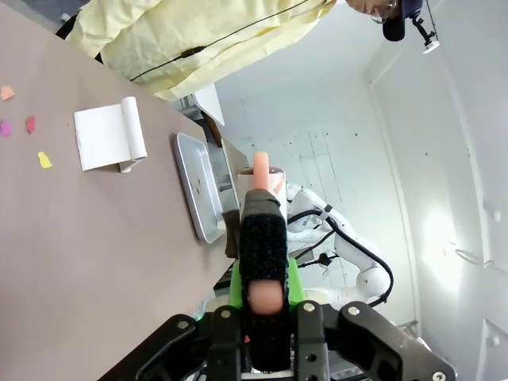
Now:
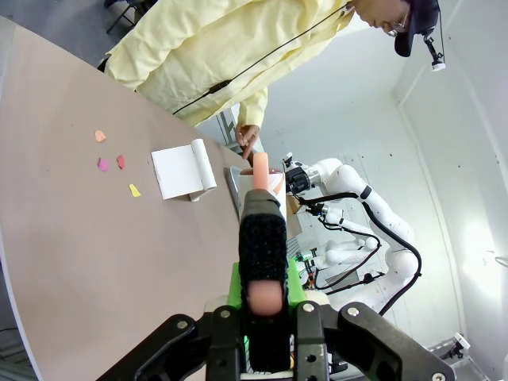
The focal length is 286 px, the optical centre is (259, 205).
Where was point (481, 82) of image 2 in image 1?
[460, 73]
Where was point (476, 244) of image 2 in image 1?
[437, 234]
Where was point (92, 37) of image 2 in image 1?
out of view
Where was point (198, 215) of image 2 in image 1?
[129, 189]
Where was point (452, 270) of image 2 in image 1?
[409, 256]
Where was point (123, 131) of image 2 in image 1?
[40, 87]
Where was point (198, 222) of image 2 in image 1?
[128, 198]
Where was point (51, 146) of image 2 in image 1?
out of view
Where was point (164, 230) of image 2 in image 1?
[79, 208]
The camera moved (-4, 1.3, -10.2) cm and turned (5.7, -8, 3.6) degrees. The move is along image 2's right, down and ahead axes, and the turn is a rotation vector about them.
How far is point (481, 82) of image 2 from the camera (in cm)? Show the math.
Match in image 1: (460, 73)
Lens distortion: too large to triangulate
Estimated depth ≈ 162.6 cm
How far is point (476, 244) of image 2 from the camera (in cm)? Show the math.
Match in image 1: (437, 234)
Lens distortion: too large to triangulate
Estimated depth ≈ 248.6 cm
